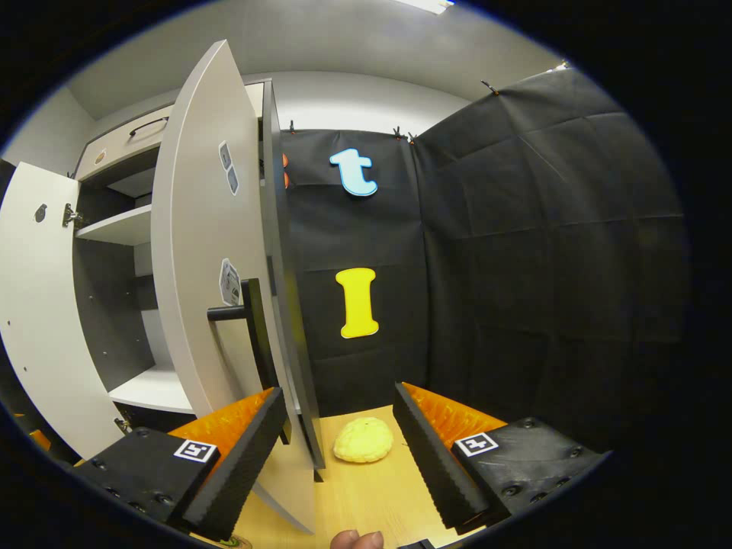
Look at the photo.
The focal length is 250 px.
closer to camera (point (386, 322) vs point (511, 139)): Point (511, 139)
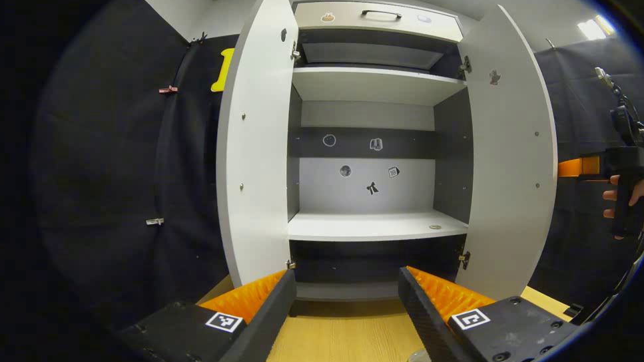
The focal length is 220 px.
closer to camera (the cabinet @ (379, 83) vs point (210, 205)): The cabinet @ (379, 83)
